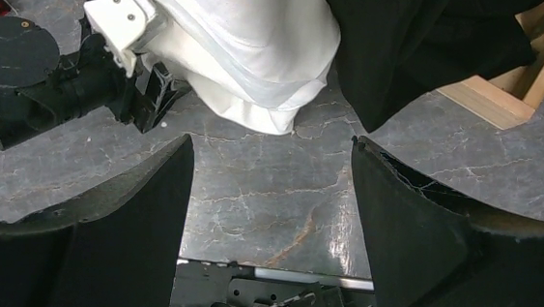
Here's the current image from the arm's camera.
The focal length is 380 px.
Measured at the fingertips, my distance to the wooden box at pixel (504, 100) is thirteen inches.
